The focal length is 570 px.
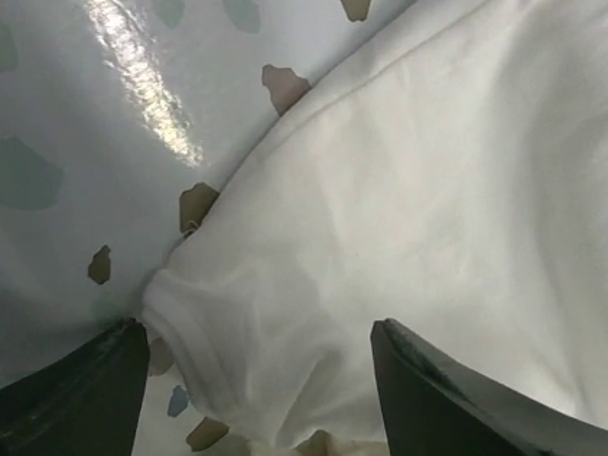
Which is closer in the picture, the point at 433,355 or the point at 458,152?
the point at 433,355

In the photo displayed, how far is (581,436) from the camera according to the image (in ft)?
0.247

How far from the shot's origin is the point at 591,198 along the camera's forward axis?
0.153 meters

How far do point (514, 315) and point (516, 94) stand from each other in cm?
6.6

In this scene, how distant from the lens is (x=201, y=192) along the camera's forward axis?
0.474 feet

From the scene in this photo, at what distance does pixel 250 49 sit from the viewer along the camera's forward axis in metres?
0.136

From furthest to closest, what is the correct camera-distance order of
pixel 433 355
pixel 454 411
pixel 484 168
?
1. pixel 484 168
2. pixel 433 355
3. pixel 454 411

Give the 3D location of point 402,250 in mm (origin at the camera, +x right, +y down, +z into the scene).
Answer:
(29, 7, 172)

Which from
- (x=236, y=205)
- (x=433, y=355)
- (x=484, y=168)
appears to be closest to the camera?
(x=433, y=355)

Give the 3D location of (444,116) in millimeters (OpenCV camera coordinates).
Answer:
(38, -30, 160)

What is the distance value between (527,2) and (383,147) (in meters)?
0.049

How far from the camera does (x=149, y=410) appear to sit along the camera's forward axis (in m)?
0.163

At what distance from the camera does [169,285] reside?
0.476 ft

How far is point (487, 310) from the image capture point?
0.179 meters

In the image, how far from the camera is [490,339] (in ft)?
0.584

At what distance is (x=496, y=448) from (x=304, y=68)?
0.104m

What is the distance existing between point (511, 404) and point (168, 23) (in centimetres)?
10.0

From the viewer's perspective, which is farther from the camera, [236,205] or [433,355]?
[236,205]

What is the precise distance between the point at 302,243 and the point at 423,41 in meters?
0.061

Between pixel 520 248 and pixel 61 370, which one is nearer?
pixel 61 370

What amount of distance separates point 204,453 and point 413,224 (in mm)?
102

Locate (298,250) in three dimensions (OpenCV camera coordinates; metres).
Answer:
(-0.002, 0.006, 0.156)

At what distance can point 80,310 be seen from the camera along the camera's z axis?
5.41 inches
